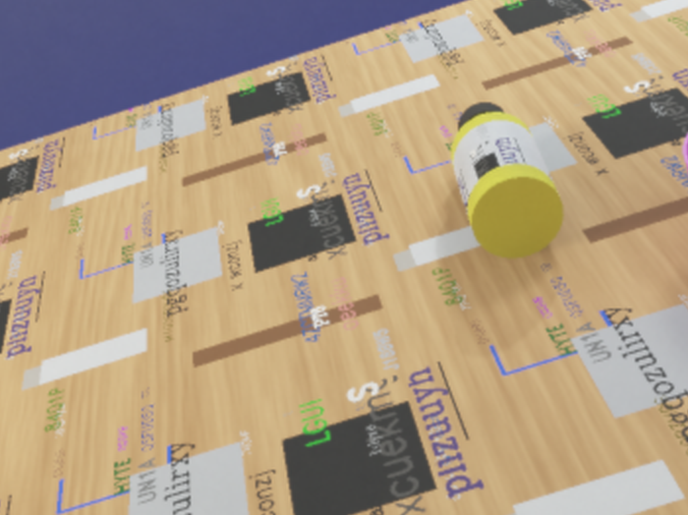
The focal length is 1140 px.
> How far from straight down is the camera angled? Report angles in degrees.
59 degrees
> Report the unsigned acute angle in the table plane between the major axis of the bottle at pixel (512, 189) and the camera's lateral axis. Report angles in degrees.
87 degrees
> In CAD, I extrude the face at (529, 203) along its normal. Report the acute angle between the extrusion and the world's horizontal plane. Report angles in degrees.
0 degrees
